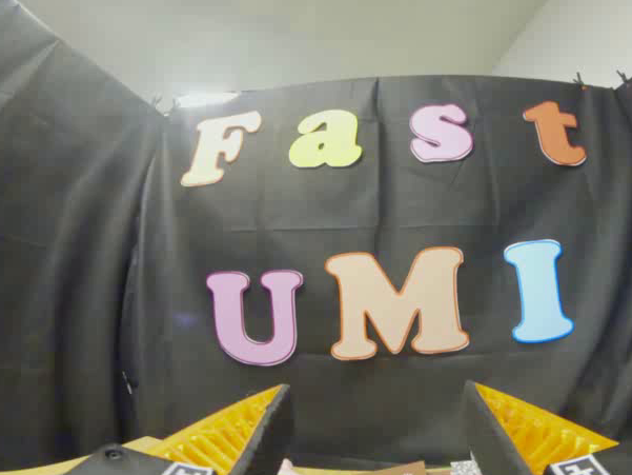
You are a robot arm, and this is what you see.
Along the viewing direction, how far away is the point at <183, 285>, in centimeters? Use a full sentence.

Looking through the camera, the point at <183, 285> is about 106.7 cm away.

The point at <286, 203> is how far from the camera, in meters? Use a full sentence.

Relative to the camera, the point at <286, 203> sits at a depth of 1.065 m.

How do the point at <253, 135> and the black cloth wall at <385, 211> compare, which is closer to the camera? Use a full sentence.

From the camera's viewpoint, the closer of the point at <253, 135> and the black cloth wall at <385, 211> is the black cloth wall at <385, 211>.

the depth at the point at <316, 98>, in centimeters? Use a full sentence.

From the lens, the point at <316, 98> is about 119.2 cm away.

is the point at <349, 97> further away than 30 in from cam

yes

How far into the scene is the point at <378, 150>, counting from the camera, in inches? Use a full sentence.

The depth of the point at <378, 150> is 41.2 in.

